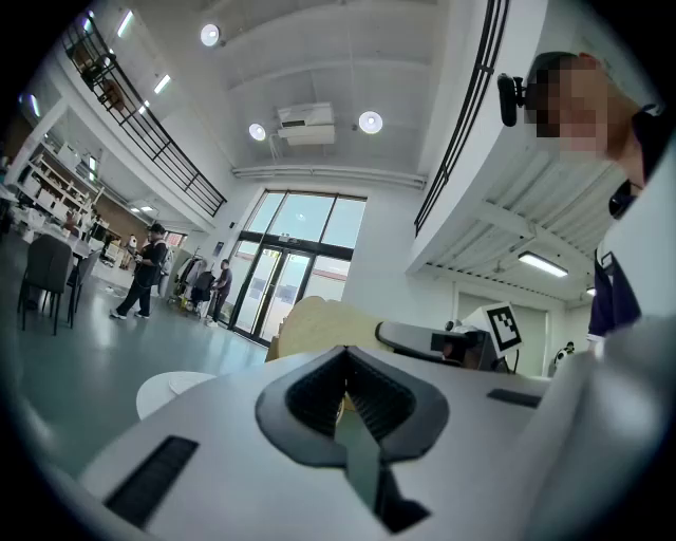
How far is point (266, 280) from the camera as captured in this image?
3709 mm

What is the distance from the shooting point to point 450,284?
9.621 feet

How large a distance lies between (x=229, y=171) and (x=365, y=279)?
18.675 ft

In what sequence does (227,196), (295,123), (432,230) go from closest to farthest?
(432,230), (295,123), (227,196)

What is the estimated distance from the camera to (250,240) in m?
4.158

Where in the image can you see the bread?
(317, 327)

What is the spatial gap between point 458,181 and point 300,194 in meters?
4.373

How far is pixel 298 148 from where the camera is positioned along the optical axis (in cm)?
433.3

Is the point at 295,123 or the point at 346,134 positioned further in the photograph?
the point at 346,134

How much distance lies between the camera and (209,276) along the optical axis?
319.9cm

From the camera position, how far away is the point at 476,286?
2818 mm

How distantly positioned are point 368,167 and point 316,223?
213.9 centimetres

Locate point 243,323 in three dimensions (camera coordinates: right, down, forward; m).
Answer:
(-2.317, 1.340, 3.386)

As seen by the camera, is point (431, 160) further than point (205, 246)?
No

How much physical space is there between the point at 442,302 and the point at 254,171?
6455 mm

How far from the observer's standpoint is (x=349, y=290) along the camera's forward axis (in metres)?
3.210

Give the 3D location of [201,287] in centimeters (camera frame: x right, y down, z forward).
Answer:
(-318.3, 45.0, 297.2)

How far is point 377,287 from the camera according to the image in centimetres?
313.6
